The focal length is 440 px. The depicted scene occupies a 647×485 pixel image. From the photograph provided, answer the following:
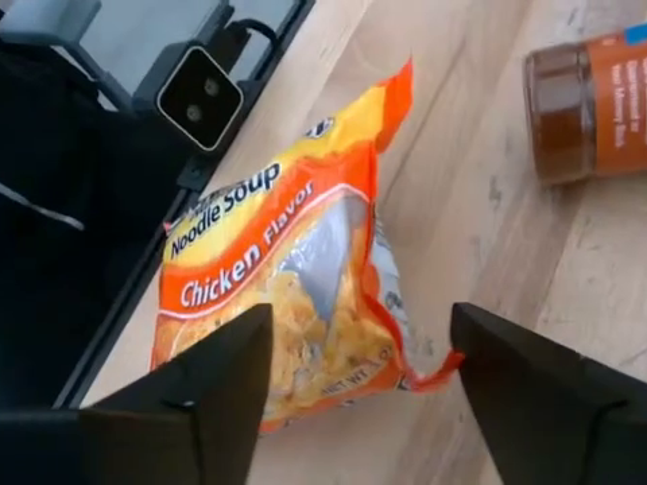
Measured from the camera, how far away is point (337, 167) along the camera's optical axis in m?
0.12

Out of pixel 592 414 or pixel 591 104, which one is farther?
pixel 591 104

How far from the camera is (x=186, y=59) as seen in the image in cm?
22.3

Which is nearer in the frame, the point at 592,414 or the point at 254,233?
the point at 592,414

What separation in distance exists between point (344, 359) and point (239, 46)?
0.721 feet

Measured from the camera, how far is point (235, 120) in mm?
251

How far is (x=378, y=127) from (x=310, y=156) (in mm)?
22

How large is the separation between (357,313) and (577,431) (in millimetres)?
48

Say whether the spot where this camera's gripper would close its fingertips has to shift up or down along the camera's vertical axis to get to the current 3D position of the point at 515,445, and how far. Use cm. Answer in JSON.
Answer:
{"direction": "down", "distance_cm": 1.7}

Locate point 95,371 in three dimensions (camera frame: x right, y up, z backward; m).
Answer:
(-0.118, -0.067, -0.222)

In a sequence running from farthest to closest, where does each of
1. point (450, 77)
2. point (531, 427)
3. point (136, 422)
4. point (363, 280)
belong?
point (450, 77) > point (363, 280) > point (531, 427) > point (136, 422)

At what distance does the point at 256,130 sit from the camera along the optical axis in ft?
0.82

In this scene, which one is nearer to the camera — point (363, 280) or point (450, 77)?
point (363, 280)

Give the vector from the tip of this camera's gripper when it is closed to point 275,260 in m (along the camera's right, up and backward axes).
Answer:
(-0.023, 0.014, -0.010)

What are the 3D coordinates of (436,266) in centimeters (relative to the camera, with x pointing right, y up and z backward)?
(4.3, -0.9, -16.6)

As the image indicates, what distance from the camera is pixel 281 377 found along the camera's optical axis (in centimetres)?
11.2

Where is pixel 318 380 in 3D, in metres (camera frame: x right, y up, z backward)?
(-0.001, -0.034, -0.107)

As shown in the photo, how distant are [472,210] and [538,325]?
0.164 feet

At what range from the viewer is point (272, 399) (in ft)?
0.38

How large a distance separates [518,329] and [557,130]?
73 millimetres

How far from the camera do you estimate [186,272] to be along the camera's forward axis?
151mm

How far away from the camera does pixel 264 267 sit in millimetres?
122

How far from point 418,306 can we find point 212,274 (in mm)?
76

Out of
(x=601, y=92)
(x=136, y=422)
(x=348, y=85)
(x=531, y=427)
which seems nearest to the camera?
(x=136, y=422)

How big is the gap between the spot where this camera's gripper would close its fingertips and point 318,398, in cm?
2.4

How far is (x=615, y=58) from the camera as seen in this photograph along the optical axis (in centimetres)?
12.2

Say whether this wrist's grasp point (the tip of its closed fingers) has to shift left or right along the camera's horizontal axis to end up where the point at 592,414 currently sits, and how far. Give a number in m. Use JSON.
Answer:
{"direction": "right", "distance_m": 0.027}
